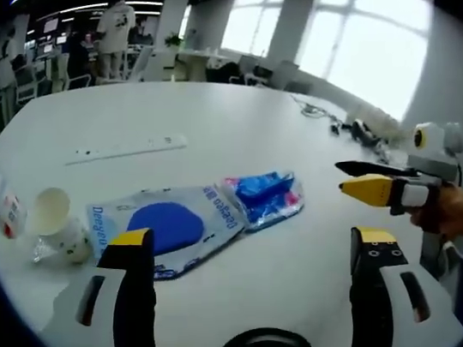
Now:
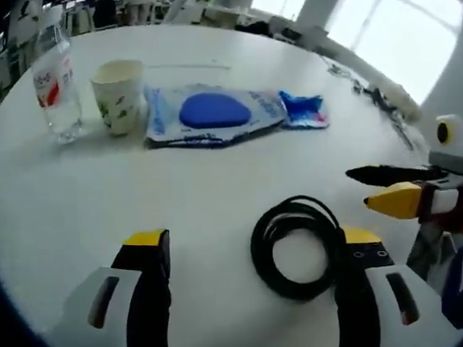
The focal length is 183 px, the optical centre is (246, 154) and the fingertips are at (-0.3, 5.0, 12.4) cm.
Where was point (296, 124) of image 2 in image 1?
[261, 223]
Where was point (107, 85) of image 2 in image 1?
[46, 235]
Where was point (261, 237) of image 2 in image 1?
out of view
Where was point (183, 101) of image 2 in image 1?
[129, 219]
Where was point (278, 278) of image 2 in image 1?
out of view
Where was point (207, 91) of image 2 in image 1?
[154, 201]
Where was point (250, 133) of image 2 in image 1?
[204, 258]
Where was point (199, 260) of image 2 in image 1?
out of view
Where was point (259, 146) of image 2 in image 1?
[216, 266]
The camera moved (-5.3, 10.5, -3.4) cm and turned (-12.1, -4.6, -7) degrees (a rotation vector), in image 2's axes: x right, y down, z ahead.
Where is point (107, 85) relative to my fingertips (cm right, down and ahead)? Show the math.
In image 1: (46, 235)
Lens distortion: too large to triangulate
Estimated depth ≈ 13.4 cm
Right of the camera ≈ -14.0 cm
Down from the camera ≈ -7.0 cm
From the fingertips = (right, down, depth) - fingertips = (-14.0, -7.0, 13.4) - (-0.3, 5.0, 12.4) = (-13.7, -12.0, 1.0) cm
Between the fingers? no
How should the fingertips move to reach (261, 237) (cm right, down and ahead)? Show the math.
In image 1: out of view, so can't triangulate
Estimated depth ≈ 16.1 cm
Right of the camera ≈ 1.4 cm
Down from the camera ≈ 8.0 cm
From the fingertips = (right, down, depth) - fingertips = (1.4, 8.0, 16.1) - (-0.3, 5.0, 12.4) = (1.7, 3.0, 3.7) cm
Between the fingers? no
